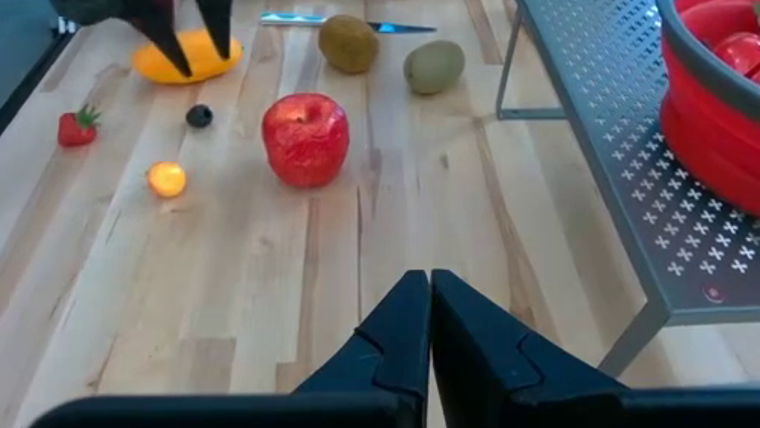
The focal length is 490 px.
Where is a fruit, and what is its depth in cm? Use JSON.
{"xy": [346, 35], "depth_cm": 53.7}
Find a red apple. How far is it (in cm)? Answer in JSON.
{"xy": [306, 119], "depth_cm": 40.8}
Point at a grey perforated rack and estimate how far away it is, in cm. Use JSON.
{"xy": [729, 270], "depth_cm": 23.1}
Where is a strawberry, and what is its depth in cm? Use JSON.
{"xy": [79, 124], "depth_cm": 47.8}
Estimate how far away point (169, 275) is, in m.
0.385
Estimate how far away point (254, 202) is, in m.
0.436
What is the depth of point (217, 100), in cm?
53.2
